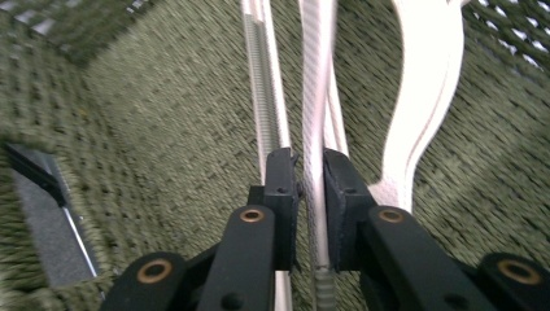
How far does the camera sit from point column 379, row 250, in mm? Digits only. 64
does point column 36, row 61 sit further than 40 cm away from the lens no
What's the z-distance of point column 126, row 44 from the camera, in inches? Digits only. 10.4
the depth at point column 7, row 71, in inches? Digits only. 6.7
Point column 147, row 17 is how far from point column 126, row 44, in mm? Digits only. 33
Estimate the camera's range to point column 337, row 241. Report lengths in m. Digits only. 0.081
